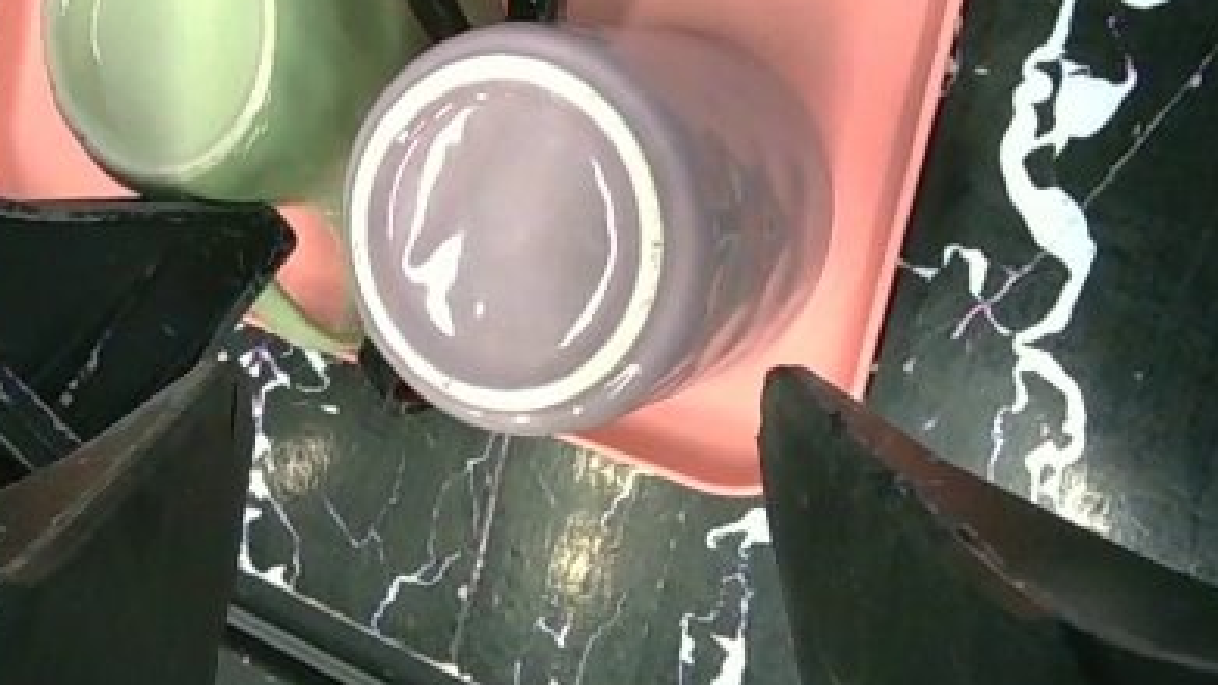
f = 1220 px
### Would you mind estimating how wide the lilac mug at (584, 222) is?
Roughly 7.7 centimeters

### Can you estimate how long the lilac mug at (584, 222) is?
Roughly 11.3 centimeters

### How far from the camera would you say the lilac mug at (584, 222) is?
Roughly 23.2 centimeters

